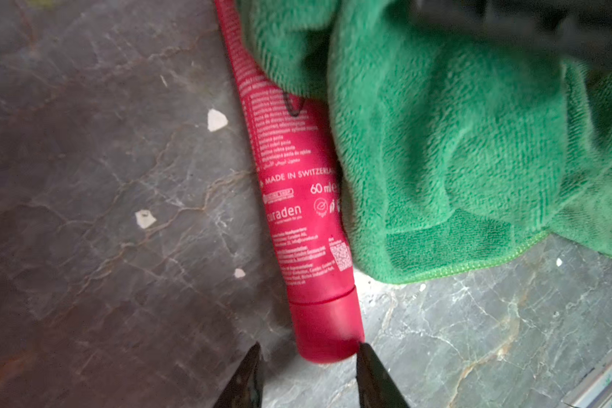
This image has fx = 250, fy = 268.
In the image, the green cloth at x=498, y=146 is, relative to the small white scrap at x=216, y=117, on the right.
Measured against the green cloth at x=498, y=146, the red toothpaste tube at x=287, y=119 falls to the left in the image.
